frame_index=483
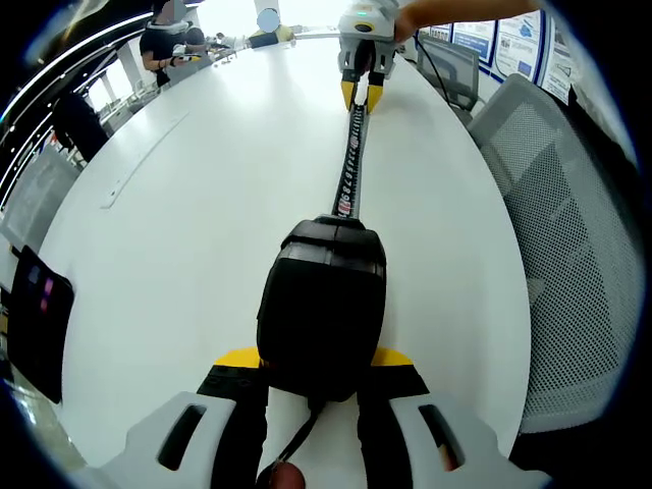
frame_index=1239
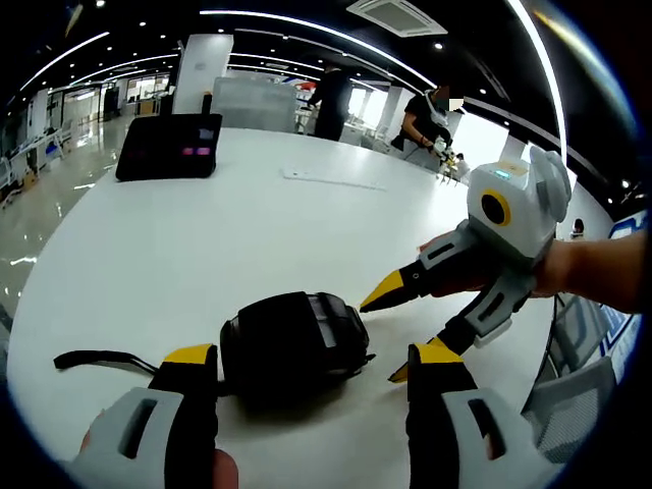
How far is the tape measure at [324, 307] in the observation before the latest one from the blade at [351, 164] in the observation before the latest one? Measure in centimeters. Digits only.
18.7
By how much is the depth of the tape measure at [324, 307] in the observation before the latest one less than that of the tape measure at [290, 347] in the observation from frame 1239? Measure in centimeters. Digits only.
2.4
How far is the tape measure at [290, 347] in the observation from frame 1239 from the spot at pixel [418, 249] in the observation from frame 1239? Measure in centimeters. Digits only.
33.6
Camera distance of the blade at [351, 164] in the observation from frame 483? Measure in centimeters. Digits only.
21.4
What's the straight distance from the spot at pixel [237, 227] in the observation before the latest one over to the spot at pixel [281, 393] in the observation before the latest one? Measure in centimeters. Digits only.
14.7
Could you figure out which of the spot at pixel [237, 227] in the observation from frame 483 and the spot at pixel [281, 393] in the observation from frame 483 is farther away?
spot at pixel [237, 227] in the observation from frame 483
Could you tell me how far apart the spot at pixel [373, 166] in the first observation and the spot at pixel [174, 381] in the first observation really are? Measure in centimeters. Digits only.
28.7
